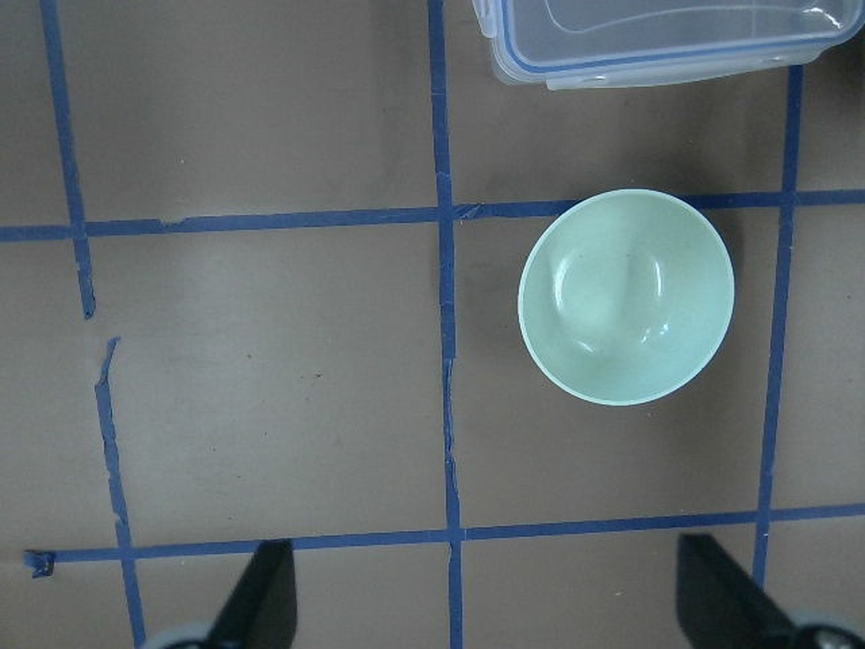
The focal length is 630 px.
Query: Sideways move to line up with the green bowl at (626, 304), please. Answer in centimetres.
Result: 12.2 centimetres to the right.
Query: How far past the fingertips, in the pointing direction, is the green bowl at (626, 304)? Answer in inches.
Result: About 11.5 inches.
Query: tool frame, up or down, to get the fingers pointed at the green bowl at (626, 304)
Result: Up.
